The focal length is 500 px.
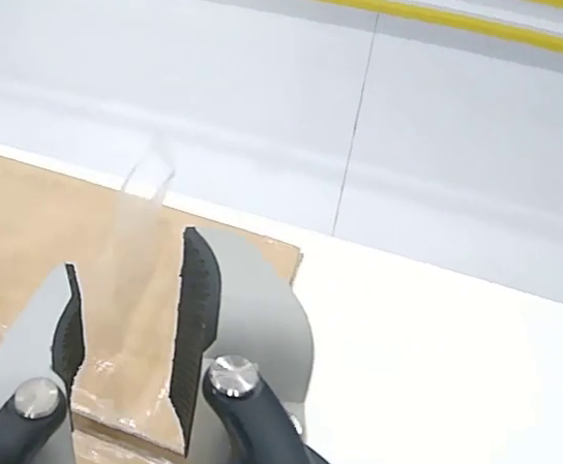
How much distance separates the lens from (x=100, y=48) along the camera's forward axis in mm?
1547

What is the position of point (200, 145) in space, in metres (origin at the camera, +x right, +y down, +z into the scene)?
(-0.218, -0.211, 1.356)

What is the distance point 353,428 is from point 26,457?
0.340m

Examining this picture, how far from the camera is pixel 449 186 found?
4.683 ft

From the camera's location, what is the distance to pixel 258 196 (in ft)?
4.205

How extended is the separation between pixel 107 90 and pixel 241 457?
150.8 cm

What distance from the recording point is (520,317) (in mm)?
464

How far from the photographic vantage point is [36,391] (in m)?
0.080

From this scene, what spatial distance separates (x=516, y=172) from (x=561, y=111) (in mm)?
347

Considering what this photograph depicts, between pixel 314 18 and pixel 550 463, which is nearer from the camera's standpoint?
pixel 550 463

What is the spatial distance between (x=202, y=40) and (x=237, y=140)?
0.472 meters

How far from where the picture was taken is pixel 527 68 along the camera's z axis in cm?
181.2

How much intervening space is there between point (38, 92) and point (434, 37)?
1.305 m

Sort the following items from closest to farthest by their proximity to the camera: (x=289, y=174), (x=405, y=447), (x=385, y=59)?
(x=405, y=447), (x=289, y=174), (x=385, y=59)

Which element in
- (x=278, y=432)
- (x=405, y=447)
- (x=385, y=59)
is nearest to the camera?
(x=278, y=432)

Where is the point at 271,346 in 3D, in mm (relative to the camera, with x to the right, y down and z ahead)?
(-2, 22, 94)

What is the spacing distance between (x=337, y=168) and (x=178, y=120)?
451 mm

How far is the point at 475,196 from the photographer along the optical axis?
4.663 feet

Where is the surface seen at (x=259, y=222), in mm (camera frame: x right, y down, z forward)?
(-22, 0, 474)

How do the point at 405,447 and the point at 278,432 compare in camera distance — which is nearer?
the point at 278,432

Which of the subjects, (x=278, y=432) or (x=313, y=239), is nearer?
(x=278, y=432)

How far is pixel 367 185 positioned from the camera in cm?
137.8

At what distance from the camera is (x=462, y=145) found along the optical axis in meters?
1.531
